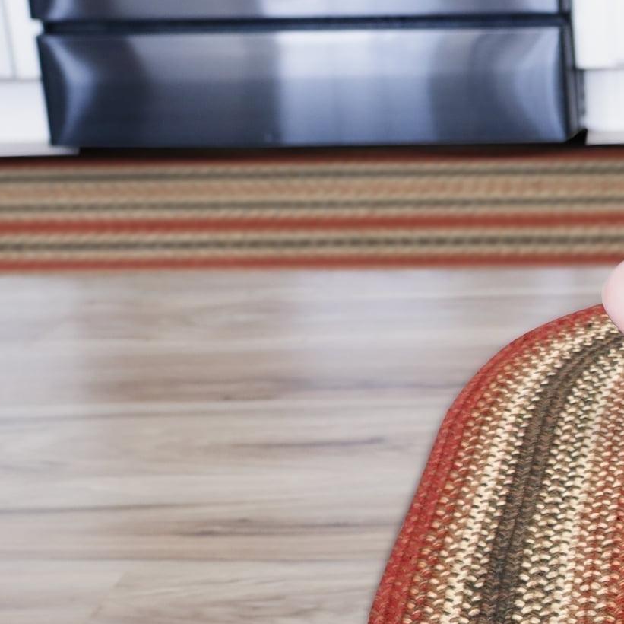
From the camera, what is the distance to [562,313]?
130cm

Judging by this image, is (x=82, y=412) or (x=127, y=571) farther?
(x=82, y=412)

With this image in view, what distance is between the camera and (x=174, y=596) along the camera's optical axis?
3.01 ft

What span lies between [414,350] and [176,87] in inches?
30.4

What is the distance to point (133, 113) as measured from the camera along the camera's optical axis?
6.38 feet

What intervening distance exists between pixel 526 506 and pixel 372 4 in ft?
3.29

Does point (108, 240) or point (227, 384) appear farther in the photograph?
point (108, 240)

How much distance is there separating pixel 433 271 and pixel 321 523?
519 mm

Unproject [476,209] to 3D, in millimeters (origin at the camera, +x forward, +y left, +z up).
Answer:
(1642, -185, 115)

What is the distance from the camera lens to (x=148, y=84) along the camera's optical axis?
1922 millimetres

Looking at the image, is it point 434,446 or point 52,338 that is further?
point 52,338

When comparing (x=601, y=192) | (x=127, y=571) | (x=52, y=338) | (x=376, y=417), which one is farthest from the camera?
(x=601, y=192)

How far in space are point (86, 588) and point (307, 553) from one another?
0.45 feet

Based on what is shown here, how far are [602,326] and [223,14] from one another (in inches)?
32.5

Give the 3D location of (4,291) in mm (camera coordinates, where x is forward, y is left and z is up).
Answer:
(1534, 309, 22)

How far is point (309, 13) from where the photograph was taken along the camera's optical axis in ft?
6.06

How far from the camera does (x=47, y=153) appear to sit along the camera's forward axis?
2.03m

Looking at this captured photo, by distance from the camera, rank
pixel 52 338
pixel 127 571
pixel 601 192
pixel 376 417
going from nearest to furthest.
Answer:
1. pixel 127 571
2. pixel 376 417
3. pixel 52 338
4. pixel 601 192

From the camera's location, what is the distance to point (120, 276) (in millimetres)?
1545

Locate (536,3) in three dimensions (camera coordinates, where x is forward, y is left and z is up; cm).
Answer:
(176, -27, 38)

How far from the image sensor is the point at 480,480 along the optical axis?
1.00 meters

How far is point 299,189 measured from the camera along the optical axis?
1.78m

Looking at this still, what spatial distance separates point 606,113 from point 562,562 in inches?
42.6
